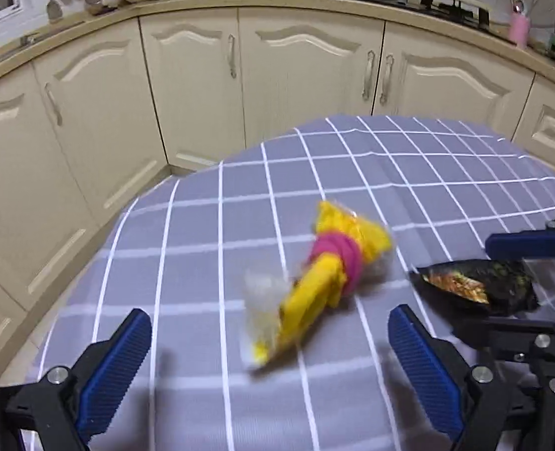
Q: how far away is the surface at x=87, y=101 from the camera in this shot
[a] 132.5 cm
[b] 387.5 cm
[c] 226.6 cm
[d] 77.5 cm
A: d
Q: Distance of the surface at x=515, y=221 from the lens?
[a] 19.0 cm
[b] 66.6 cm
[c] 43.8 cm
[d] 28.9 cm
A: a
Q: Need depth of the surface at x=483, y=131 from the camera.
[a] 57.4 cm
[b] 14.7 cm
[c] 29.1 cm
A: c
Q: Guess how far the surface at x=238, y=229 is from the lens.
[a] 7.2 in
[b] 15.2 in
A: a
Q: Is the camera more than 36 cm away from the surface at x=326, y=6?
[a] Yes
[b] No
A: a
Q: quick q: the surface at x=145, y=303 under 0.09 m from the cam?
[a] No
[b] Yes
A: a
